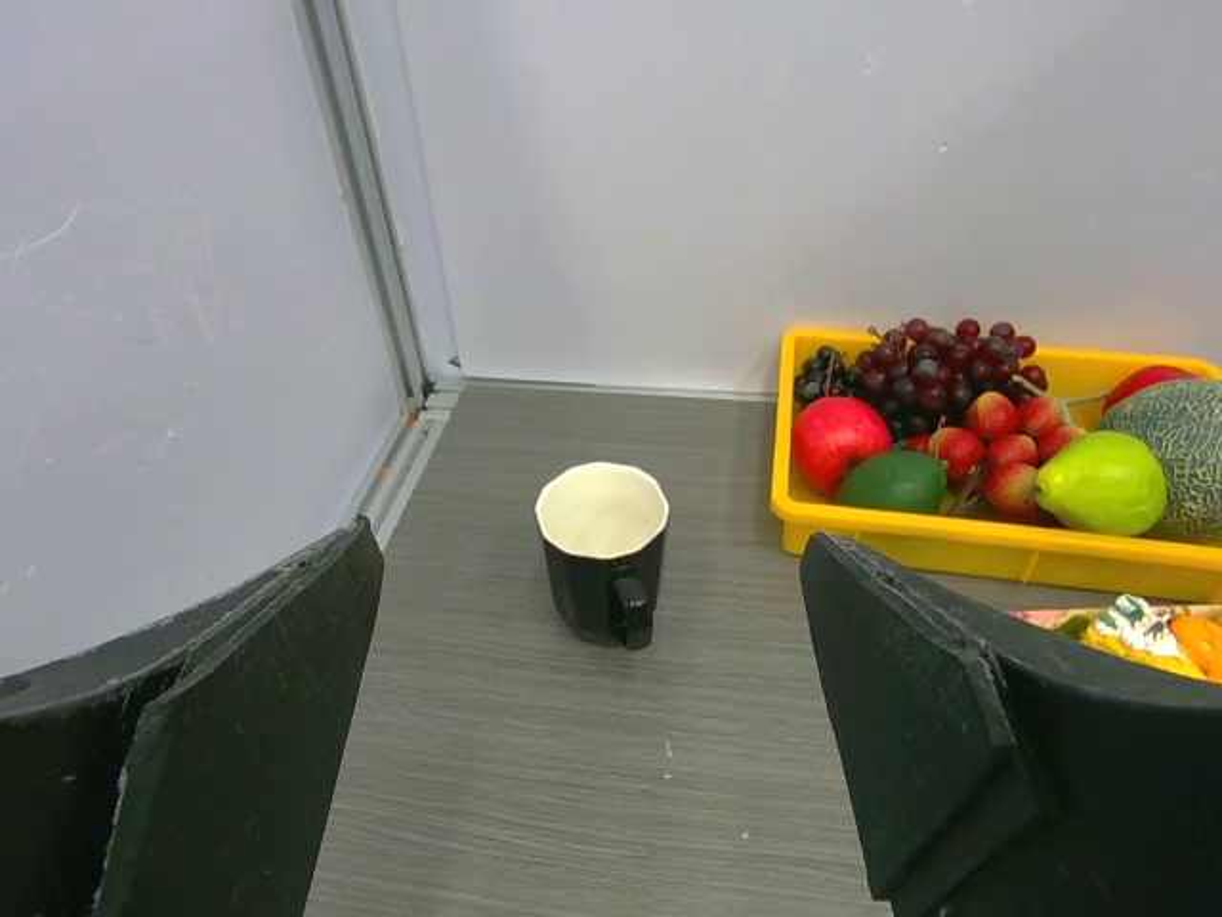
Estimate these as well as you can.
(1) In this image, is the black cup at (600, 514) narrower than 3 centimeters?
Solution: No.
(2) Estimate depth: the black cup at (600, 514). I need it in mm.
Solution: About 506 millimeters.
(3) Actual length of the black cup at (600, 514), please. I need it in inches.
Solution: About 4.7 inches.
